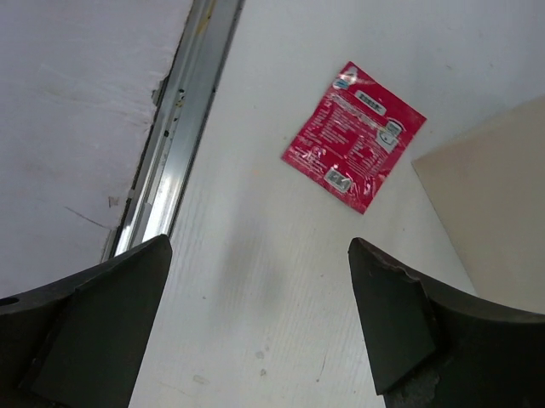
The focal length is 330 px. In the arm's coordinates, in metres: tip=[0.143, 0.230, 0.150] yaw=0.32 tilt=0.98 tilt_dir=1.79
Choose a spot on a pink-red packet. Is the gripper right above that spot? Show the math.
Pink-red packet: pixel (360, 129)
Where the gripper would land: (241, 241)
Offset right in the image ≈ 0.105 m
Offset up in the image ≈ 0.100 m
Image right, in the arm's axes = (cos(yaw), sin(yaw)) = (cos(0.32), sin(0.32)) = (0.949, 0.315)
Image up, in the arm's axes = (-sin(yaw), cos(yaw)) = (-0.315, 0.949)
Move = offset right · image right + offset up · image up = 0.105 · (0.949, 0.315) + 0.100 · (-0.315, 0.949) = (0.068, 0.128) m
Target = tip + move = (0.143, 0.230) + (0.068, 0.128) = (0.211, 0.358) m
Distance to move = √(0.068² + 0.128²) = 0.145 m
Lined up (within 0.02 m)? 0.145 ≥ 0.02, so no
